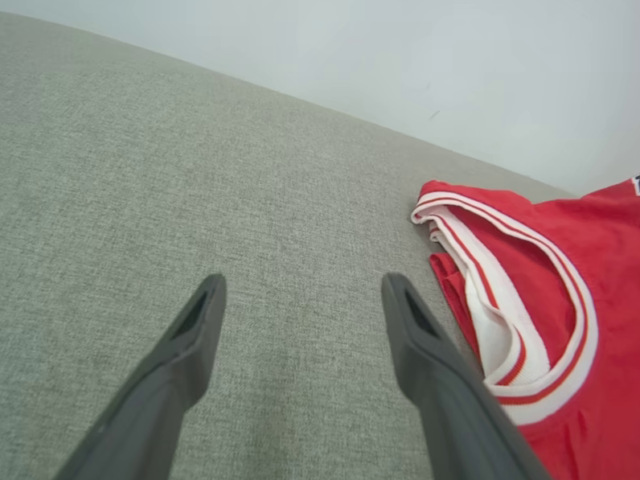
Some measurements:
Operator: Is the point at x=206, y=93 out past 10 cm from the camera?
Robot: Yes
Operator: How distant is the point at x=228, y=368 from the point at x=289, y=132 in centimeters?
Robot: 21.1
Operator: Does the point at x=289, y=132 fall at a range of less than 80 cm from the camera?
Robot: Yes
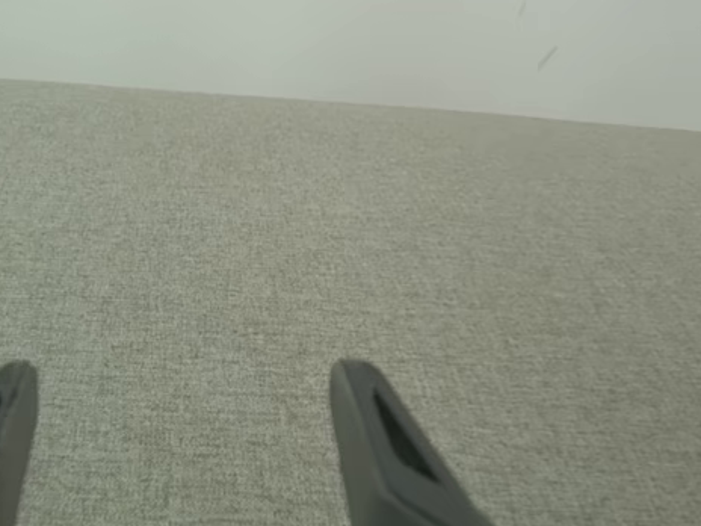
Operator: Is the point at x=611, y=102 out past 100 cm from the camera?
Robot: No
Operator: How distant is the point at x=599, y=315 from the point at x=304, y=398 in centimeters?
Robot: 11.4
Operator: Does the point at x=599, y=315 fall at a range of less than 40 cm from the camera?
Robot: Yes
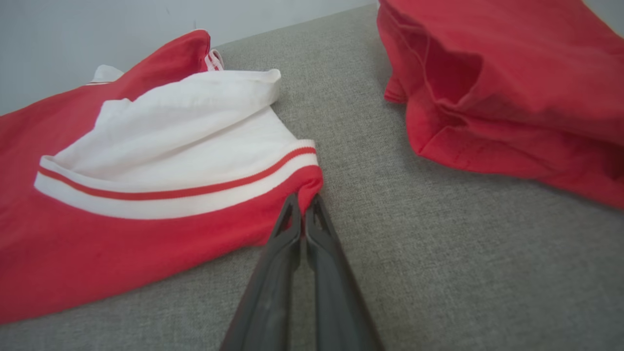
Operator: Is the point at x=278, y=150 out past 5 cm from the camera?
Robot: Yes
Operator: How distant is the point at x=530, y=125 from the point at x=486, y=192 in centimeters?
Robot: 3.4
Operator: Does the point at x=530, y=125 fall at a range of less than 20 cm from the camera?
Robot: Yes
